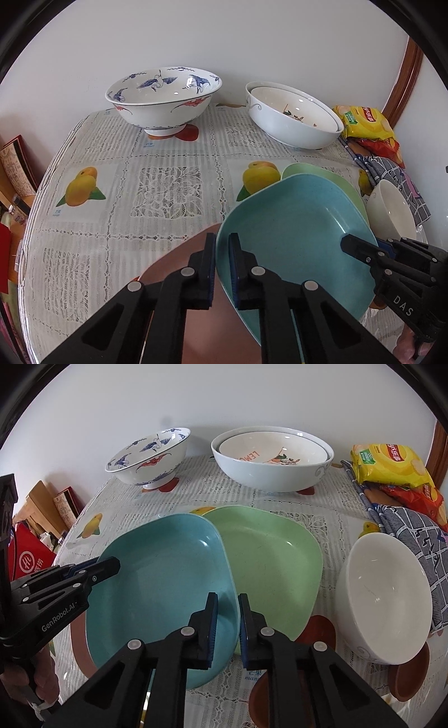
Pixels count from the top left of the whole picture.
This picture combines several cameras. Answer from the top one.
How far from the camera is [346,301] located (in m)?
0.105

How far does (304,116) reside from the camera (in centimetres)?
32.1

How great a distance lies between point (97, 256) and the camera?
5.28 inches

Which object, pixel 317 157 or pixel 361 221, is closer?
pixel 361 221

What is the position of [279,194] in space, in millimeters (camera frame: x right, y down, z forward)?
(49, 0, 142)

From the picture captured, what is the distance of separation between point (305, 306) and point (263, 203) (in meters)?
0.092

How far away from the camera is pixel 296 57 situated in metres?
0.274

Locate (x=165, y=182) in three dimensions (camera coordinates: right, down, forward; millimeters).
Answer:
(-66, -14, 198)

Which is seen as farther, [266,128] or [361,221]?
[266,128]

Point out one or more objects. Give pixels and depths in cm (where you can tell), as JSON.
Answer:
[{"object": "brown-pink plate", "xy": [173, 269]}, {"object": "table", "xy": [165, 193], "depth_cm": 18.9}, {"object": "blue-and-white crane bowl", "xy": [164, 98]}]

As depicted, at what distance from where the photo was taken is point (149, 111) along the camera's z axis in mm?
173

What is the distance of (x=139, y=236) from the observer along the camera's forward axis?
6.12 inches

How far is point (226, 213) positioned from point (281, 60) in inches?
14.12

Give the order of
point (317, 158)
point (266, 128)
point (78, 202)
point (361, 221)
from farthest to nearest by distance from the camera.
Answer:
point (317, 158), point (266, 128), point (78, 202), point (361, 221)

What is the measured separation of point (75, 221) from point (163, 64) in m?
0.321

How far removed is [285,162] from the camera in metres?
0.244

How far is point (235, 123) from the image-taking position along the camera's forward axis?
0.989 ft

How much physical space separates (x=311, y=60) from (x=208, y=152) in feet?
1.161
